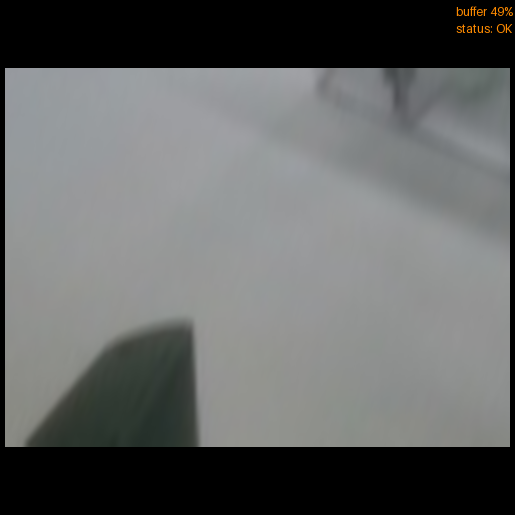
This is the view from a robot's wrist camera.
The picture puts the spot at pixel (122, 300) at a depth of 251 mm.
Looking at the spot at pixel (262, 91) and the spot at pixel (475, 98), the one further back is the spot at pixel (262, 91).
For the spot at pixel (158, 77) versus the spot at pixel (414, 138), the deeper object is the spot at pixel (158, 77).
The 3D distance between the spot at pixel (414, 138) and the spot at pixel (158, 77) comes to 105 mm.
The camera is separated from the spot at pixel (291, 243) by 251 mm.
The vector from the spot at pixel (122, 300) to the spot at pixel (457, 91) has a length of 122 mm.
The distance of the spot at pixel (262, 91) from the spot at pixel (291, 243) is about 72 mm.
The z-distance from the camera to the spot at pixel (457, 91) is 236 mm.
